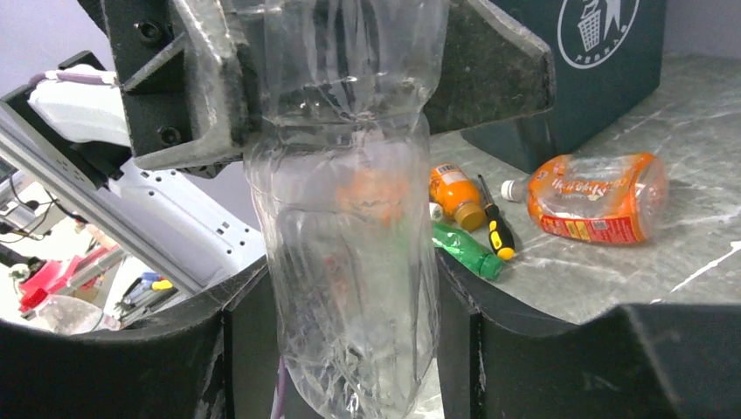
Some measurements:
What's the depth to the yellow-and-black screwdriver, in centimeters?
50.5 cm

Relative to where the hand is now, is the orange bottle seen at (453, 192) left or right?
right

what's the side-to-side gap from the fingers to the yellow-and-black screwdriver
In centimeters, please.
right by 16.9 cm

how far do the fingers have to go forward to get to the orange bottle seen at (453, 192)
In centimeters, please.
30.4 cm

